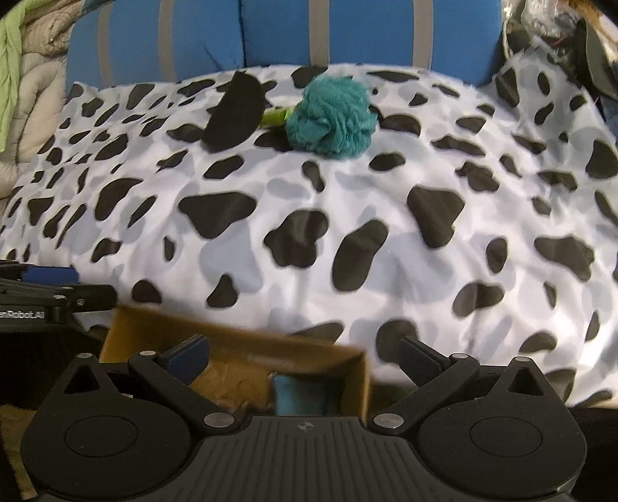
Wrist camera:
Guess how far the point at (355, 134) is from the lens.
33.2 centimetres
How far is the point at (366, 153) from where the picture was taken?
36.3 centimetres
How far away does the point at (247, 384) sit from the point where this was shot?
36.4 centimetres
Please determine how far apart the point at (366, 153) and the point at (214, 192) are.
20.7 centimetres
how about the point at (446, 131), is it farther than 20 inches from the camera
no
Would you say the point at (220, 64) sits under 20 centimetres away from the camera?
no
